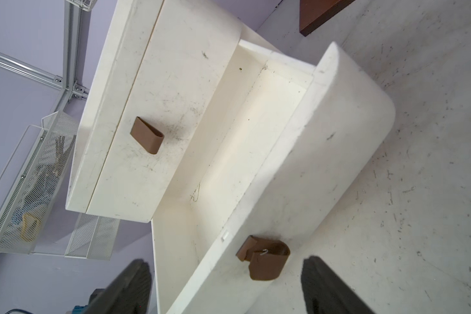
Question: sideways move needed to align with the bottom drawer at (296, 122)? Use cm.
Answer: I'd say 4.3 centimetres to the right.

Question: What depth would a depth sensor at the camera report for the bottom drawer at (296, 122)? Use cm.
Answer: Depth: 13.2 centimetres.

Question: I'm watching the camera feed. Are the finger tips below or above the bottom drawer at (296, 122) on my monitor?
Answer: The finger tips appear below the bottom drawer at (296, 122) in the image.

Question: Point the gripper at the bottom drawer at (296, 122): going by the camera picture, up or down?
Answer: Nudge it up.

